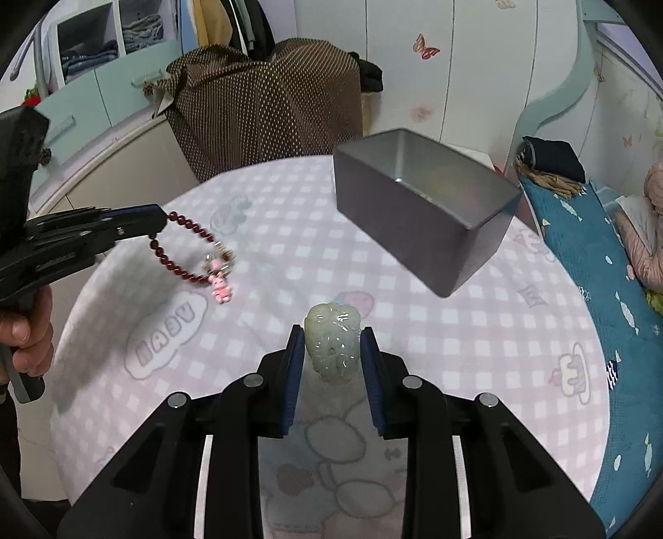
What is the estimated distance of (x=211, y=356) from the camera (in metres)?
0.16

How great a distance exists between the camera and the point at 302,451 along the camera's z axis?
0.12 metres

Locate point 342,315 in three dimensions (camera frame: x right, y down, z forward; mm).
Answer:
(6, 24, 132)

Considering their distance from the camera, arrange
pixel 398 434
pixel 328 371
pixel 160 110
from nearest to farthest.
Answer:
pixel 398 434, pixel 328 371, pixel 160 110

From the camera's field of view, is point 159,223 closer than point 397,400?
No

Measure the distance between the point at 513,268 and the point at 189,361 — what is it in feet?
0.92

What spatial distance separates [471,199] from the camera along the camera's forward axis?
20.9cm

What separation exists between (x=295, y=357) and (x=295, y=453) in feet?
0.24

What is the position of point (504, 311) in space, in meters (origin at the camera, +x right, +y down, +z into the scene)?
(0.135, 0.032, 0.164)

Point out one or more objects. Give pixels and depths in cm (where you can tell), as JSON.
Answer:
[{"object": "bed", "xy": [601, 257]}, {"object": "pale jade pendant", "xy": [332, 346], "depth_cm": 12.1}, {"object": "grey box", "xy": [414, 224], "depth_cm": 16.7}, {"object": "red bead bracelet", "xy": [187, 253]}, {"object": "brown dotted cover", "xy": [265, 104], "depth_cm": 51.5}]

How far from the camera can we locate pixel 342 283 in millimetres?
196

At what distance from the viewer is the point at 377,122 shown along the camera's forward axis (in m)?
1.17

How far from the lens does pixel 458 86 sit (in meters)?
0.85

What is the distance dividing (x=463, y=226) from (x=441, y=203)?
0.13 m

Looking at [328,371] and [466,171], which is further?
[466,171]

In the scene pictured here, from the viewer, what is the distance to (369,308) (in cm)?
18.0

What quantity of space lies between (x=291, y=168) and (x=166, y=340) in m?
0.26

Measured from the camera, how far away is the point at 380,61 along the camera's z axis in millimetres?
899
